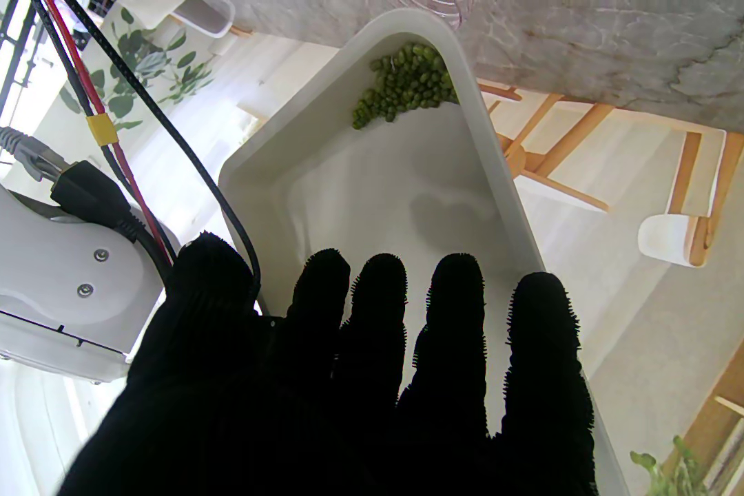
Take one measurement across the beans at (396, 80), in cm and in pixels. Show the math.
Actual span ≈ 3.0 cm
Edges: (390, 54), (405, 112)
Apparent span = √((405 - 390)² + (112 - 54)²) = 60 px
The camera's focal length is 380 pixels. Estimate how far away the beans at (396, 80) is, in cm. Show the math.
Depth = focal length · actual span / apparent span = 380 · 3.0 / 60 = 19.0 cm
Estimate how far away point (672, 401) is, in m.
0.277
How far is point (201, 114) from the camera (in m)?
0.772
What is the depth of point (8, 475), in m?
0.624
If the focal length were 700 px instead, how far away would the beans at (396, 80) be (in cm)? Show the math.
Depth = focal length · actual span / apparent span = 700 · 3.0 / 60 = 35.0 cm
